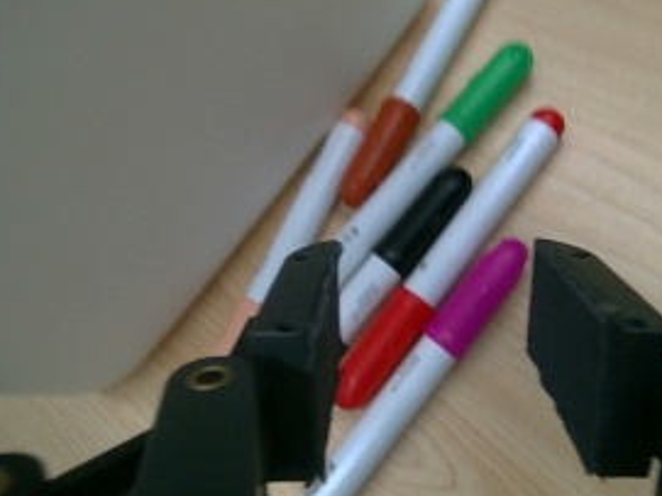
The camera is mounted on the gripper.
[request] Please, the length of the magenta cap located at <482, 289>? Give it in inches. Answer in a sentence.
[reply] It comes to about 1.8in.
[request] For a two-finger grasp, how wide is the magenta cap located at <482, 289>? Give it in inches. Tell me briefly.
[reply] Maybe 0.6in.
[request] Could you work out the distance between the magenta cap located at <482, 289> and the green pen located at <497, 81>? Give it in inches. Tell me briefly.
[reply] Estimated: 3.3in.
